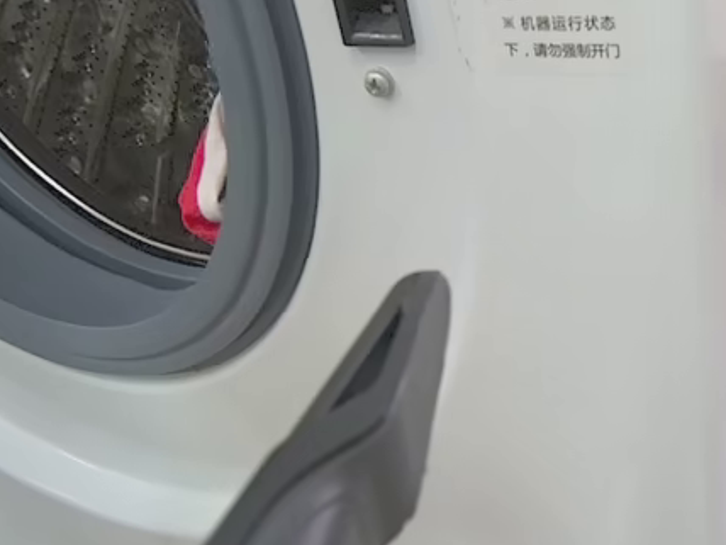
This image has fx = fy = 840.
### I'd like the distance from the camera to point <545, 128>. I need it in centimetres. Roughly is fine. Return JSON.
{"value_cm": 19}

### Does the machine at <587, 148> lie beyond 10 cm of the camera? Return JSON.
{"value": true}

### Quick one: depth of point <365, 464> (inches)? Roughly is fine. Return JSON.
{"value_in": 3}

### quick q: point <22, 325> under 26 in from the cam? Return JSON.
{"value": true}

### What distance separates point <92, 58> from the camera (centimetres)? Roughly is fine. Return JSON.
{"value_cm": 62}

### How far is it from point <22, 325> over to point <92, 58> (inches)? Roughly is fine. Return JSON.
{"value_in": 10}

